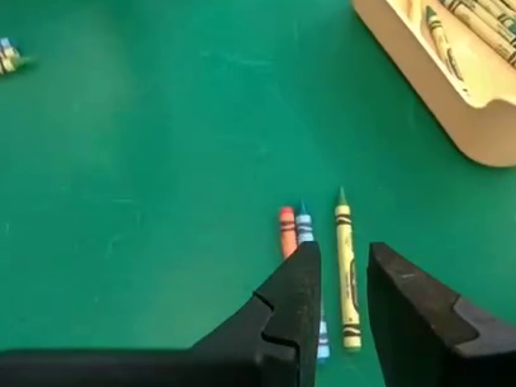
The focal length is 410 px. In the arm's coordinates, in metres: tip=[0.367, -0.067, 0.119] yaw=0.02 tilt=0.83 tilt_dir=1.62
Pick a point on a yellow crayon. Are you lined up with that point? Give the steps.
Yellow crayon: pixel (345, 274)
Going straight down, the gripper lands at: (340, 330)
Gap right in the picture ~ 0.004 m
Gap up in the picture ~ 0.029 m
Picture right, in the arm's axes = (cos(yaw), sin(yaw)) = (cos(0.02), sin(0.02)) = (1.000, 0.020)
Picture up, in the arm's axes = (-sin(yaw), cos(yaw)) = (-0.020, 1.000)
Move = gap right * picture right + gap up * picture up = 0.004 * (1.000, 0.020) + 0.029 * (-0.020, 1.000) = (0.003, 0.029) m
Goal = tip + move = (0.367, -0.067) + (0.003, 0.029) = (0.370, -0.038) m
Distance to move = sqrt(0.003**2 + 0.029**2) = 0.029 m
Lined up (within 0.02 m)? 0.029 >= 0.02, so no
